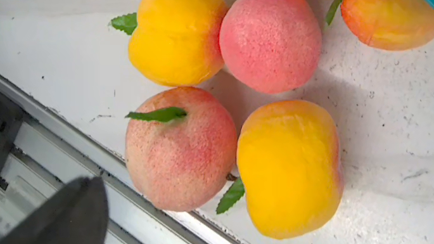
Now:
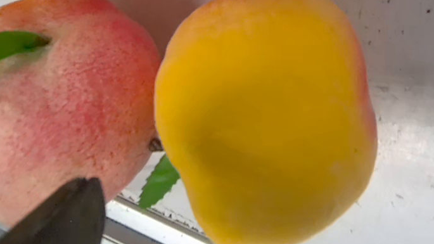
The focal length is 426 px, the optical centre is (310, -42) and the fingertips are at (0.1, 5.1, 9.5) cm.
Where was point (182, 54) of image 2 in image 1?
[252, 130]
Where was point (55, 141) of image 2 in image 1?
[190, 163]
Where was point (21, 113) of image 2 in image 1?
[178, 146]
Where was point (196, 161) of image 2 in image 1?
[255, 182]
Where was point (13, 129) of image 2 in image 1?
[174, 153]
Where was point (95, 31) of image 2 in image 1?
[209, 111]
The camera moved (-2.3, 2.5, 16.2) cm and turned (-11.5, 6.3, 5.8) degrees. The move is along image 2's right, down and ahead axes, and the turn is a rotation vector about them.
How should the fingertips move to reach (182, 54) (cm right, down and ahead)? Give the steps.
Match in image 1: (252, 130)
Lens distortion: small, but non-square pixels can throw off triangulation
Depth by eye ≈ 13.4 cm
Right of the camera ≈ -4.0 cm
Down from the camera ≈ 2.8 cm
From the fingertips = (right, down, depth) - fingertips = (-4.0, 2.8, 13.4) - (0.1, 5.1, 9.5) = (-4.1, -2.3, 3.9) cm
Is that point where the fingertips would close? no
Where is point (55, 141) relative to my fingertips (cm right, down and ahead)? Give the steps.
Match in image 1: (190, 163)
Lens distortion: small
Without the rotation = (190, 163) rotated by (11.5, -6.3, -5.8) degrees = (165, 83)
Disparity in x = 165 - 55 = 110 px
Pixels from centre = 165 - 310 = -145 px
Depth = (focal length * move right - pixels from centre * move ahead) / disparity = (426 * (-2.3) - (-145) * 16.2) / 110 = (-979.8 - (-2349)) / 110 = 1369.2 / 110 = 12.4 cm
Right of the camera ≈ -7.4 cm
Down from the camera ≈ 5.0 cm
From the fingertips = (right, down, depth) - fingertips = (-7.4, 5.0, 12.4) - (0.1, 5.1, 9.5) = (-7.5, -0.1, 2.9) cm
Is that point where the fingertips would close? no
